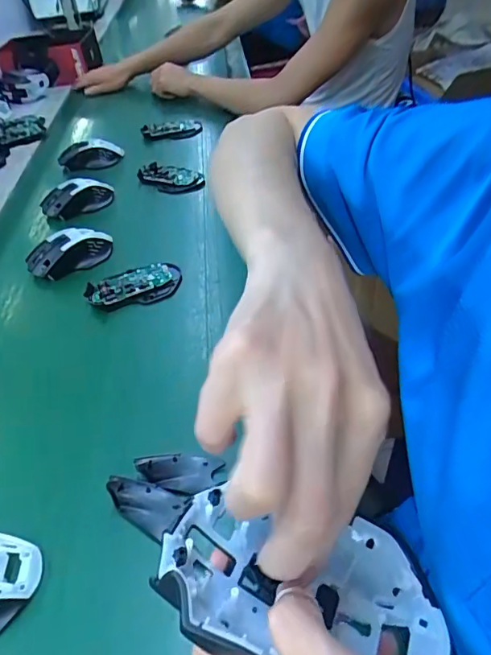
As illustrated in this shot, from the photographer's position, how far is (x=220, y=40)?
3.559ft

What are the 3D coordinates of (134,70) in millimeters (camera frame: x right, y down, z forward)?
(-248, -576, 1100)

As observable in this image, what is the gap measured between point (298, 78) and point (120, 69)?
1.443 ft

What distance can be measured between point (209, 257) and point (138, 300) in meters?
0.113

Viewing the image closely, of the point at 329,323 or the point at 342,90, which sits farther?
the point at 342,90

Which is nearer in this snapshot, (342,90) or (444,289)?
(444,289)

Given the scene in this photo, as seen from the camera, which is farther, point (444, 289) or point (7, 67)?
point (7, 67)

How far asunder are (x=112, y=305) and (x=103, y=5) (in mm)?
1448

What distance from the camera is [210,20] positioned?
0.968 meters

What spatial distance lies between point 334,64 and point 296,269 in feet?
2.714

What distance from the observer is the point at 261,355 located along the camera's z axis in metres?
0.172

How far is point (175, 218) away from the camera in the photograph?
767 mm

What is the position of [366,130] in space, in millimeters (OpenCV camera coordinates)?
(77, -126, 314)

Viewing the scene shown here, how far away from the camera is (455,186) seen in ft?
0.921

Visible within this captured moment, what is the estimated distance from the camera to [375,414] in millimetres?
175

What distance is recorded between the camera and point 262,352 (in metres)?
0.172

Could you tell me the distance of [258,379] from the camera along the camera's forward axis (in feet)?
0.554

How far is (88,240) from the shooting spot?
643mm

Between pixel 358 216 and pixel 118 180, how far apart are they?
0.585 m

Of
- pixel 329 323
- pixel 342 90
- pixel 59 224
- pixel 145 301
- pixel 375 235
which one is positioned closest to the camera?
pixel 329 323

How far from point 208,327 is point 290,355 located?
379 mm

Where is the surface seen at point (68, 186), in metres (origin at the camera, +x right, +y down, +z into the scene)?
(-0.269, -0.214, 0.744)

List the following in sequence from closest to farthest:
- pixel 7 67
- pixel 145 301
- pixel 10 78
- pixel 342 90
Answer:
1. pixel 145 301
2. pixel 342 90
3. pixel 10 78
4. pixel 7 67
